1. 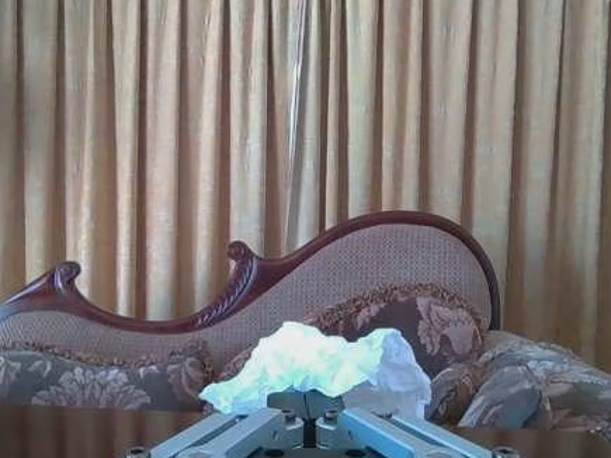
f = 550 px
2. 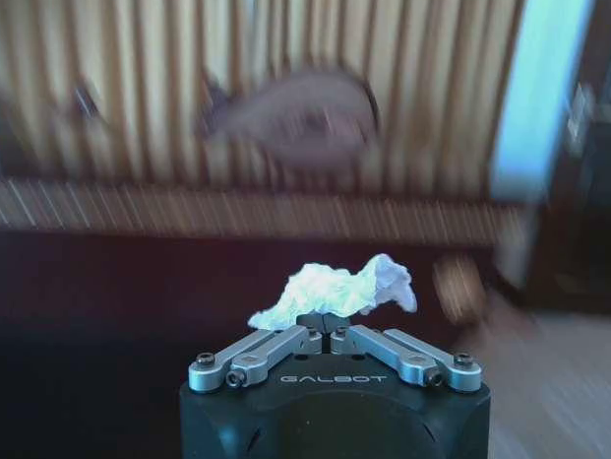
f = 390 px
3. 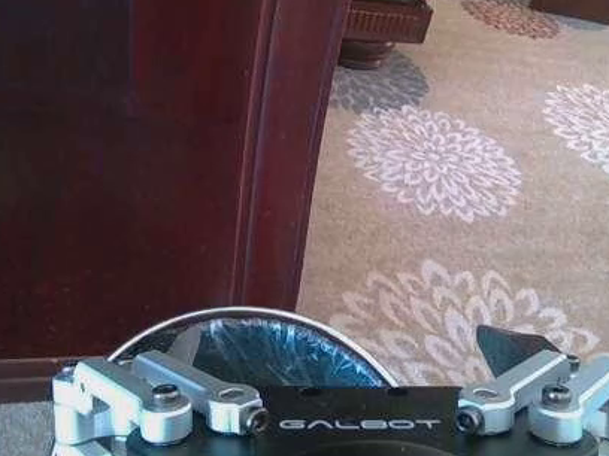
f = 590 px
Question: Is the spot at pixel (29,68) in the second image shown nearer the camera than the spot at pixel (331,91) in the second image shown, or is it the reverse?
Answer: the spot at pixel (331,91) in the second image shown

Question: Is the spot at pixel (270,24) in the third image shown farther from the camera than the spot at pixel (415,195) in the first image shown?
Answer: no

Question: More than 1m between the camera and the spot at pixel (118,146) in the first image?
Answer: yes

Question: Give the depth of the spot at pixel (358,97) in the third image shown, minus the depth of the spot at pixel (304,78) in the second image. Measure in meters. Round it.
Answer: -0.4m

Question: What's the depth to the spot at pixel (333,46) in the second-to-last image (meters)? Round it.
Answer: about 2.0m

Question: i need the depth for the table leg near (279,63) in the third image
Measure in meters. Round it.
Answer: about 0.4m

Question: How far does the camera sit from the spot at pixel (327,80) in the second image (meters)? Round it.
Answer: about 1.6m

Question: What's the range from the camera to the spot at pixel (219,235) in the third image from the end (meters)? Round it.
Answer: about 2.3m

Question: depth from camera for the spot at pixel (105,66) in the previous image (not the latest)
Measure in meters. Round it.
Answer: about 1.9m

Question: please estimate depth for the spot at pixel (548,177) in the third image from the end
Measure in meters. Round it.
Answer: about 2.2m

